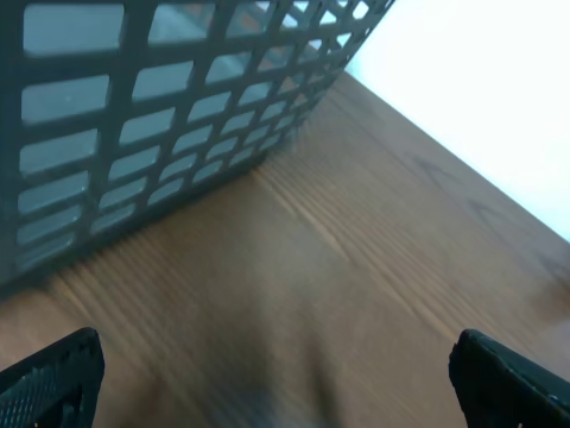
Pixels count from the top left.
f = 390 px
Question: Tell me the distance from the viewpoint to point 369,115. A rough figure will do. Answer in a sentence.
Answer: Along the camera's viewing axis, point 369,115 is 54 centimeters out.

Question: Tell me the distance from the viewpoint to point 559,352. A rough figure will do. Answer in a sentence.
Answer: Along the camera's viewing axis, point 559,352 is 39 centimeters out.

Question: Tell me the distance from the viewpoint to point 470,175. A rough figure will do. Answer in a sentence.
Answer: Along the camera's viewing axis, point 470,175 is 57 centimeters out.

